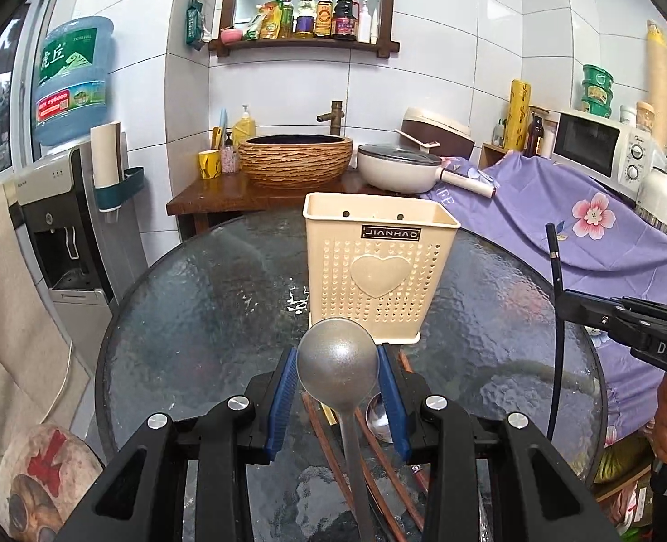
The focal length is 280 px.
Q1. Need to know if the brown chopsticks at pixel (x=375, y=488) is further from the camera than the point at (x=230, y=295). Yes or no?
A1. No.

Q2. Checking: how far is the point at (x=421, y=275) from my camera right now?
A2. 0.262 m.

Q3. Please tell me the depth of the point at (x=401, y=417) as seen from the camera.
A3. 0.073 m.

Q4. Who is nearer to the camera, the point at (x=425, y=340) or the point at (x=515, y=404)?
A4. The point at (x=515, y=404).

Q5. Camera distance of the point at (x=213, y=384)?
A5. 0.254 m.

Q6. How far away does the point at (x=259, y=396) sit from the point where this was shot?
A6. 0.084 m.

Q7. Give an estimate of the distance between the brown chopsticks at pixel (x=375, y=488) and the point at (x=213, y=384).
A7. 0.188 m.

